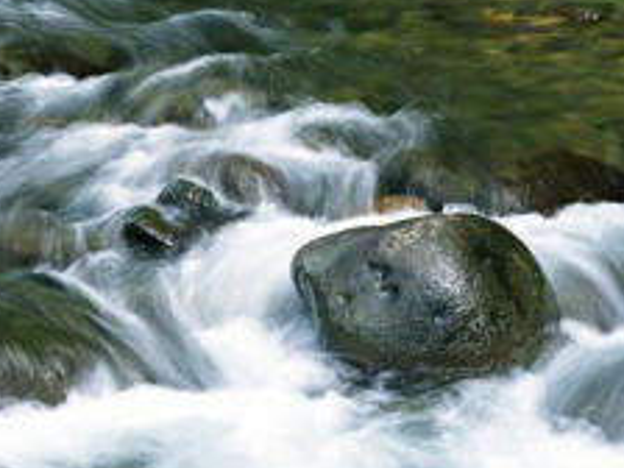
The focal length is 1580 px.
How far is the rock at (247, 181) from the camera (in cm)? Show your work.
Edges: (208, 174), (286, 193)
True size ≈ 30.1 cm
Apparent size = √((286 - 208)² + (193 - 174)²) = 80 px
Distance = focal length · true size / apparent size = 1580 · 30.1 / 80 = 594.5 cm
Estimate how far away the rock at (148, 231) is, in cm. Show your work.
Edges: (120, 233), (183, 234)
True size ≈ 21.9 cm
Apparent size = √((183 - 120)² + (234 - 233)²) = 63 px
Distance = focal length · true size / apparent size = 1580 · 21.9 / 63 = 549.2 cm
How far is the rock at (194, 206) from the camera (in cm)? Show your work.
Edges: (174, 180), (212, 231)
True size ≈ 23.3 cm
Apparent size = √((212 - 174)² + (231 - 180)²) = 64 px
Distance = focal length · true size / apparent size = 1580 · 23.3 / 64 = 575.2 cm
